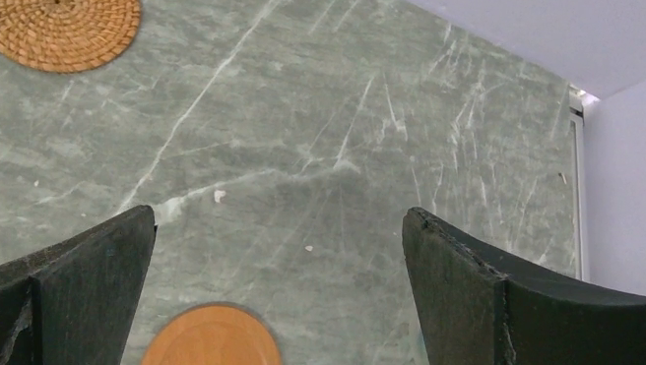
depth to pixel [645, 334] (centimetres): 5.1
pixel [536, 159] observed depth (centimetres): 44.0
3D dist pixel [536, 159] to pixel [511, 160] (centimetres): 3.3
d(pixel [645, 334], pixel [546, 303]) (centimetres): 1.7
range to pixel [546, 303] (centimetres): 6.8
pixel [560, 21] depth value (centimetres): 42.7
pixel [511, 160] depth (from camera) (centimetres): 42.6
